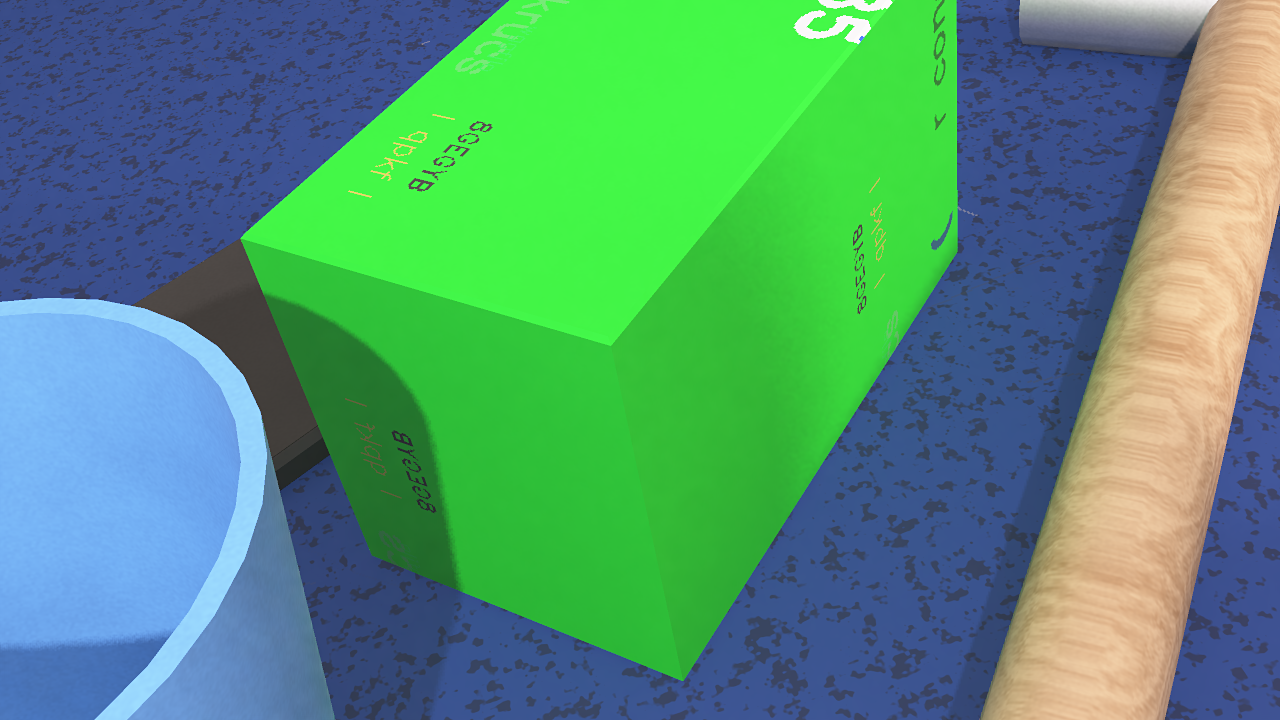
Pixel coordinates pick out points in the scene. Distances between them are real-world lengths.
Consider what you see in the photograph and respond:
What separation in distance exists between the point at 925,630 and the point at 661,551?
5.2 centimetres

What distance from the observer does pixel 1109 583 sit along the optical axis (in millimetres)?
219

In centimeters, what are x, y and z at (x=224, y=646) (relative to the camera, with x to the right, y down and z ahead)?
(-4.3, 3.0, 15.2)

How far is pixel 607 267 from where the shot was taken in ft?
0.68

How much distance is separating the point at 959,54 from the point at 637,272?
202 millimetres

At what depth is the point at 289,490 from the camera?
0.30m

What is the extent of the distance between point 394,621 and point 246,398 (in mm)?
104

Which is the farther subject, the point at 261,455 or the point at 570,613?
the point at 570,613

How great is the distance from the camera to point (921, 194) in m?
0.29

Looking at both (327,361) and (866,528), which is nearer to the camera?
(327,361)

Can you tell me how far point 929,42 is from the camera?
0.27 m

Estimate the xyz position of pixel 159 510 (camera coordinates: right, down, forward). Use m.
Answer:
(-0.068, 0.021, 0.208)

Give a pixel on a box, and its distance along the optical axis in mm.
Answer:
(618, 293), 203 mm

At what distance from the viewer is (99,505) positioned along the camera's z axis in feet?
0.69

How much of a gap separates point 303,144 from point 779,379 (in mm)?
192

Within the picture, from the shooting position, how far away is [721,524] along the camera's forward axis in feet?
0.80

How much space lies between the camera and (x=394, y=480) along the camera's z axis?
254 millimetres

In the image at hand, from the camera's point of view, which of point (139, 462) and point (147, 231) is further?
point (147, 231)
